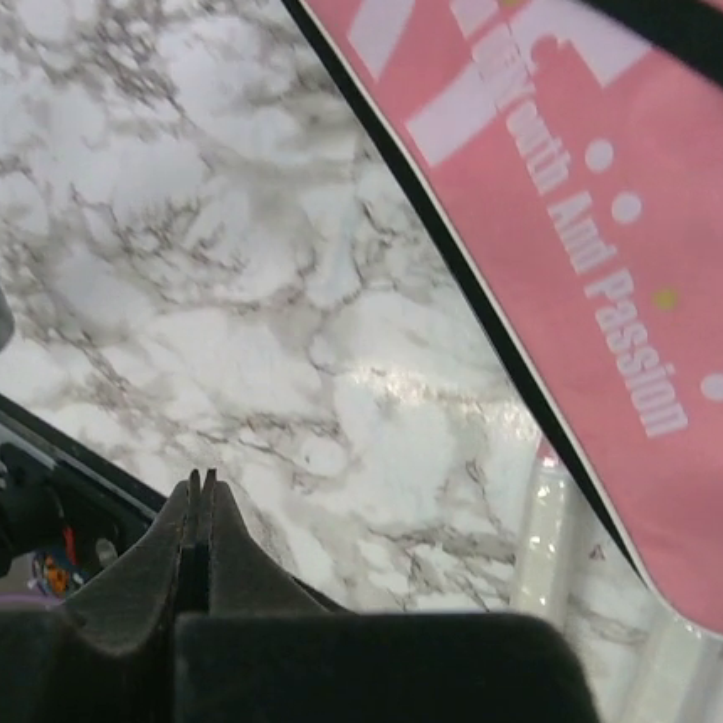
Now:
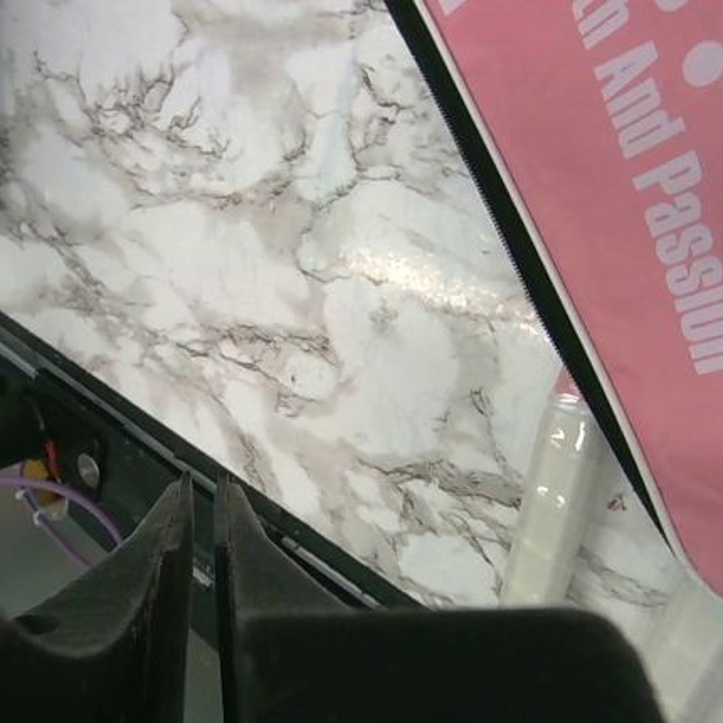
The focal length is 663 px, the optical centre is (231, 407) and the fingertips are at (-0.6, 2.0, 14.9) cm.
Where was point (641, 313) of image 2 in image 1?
[599, 390]
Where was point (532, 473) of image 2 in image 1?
[523, 530]
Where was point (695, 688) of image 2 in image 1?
[679, 713]
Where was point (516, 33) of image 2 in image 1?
[485, 181]
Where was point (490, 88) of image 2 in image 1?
[467, 220]
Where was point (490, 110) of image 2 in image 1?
[468, 235]
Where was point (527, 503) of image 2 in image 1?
[521, 557]
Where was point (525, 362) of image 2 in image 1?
[511, 435]
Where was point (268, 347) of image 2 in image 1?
[283, 432]
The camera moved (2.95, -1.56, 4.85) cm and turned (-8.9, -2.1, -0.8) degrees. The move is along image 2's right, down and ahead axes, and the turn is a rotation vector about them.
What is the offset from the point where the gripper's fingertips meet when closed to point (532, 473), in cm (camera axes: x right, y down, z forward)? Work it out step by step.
Match in image 1: (523, 530)
Lens distortion: small
Without the rotation = (523, 530) rotated by (8.9, 2.1, 0.8) degrees = (546, 431)
Shift in y = 431 − 473 = -42 px
Pixels from centre = 431 − 407 = 24 px
Depth = (focal length × move down − pixels from centre × move ahead) / shift = (663 × (-1.56) − 24 × 4.85) / (-42) = (-1034.28 − 116.4) / (-42) = -1150.68 / (-42) = 27.4 cm
Right of the camera = (x − centre x) × depth / focal length = (532 − 231) × 27.4 / 663 = 12.4 cm
Down from the camera = (y − centre y) × depth / focal length = (473 − 407) × 27.4 / 663 = 2.7 cm
From the fingertips = (right, down, depth) − fingertips = (12.4, 2.7, 27.4) − (-0.6, 2.0, 14.9) = (13.0, 0.7, 12.5) cm
Between the fingers? no
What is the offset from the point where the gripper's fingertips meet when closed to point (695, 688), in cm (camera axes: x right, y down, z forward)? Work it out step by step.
Match in image 1: (679, 713)
Lens distortion: small
Without the rotation = (679, 713) rotated by (8.9, 2.1, 0.8) degrees = (684, 607)
Shift in y = 607 − 688 = -81 px
Pixels from centre = 607 − 407 = 200 px
Depth = (focal length × move down − pixels from centre × move ahead) / shift = (663 × (-1.56) − 200 × 4.85) / (-81) = (-1034.28 − 970) / (-81) = -2004.28 / (-81) = 24.7 cm
Right of the camera ≈ 17.6 cm
Down from the camera ≈ 10.7 cm
From the fingertips = (right, down, depth) − fingertips = (17.6, 10.7, 24.7) − (-0.6, 2.0, 14.9) = (18.2, 8.7, 9.8) cm
Between the fingers? no
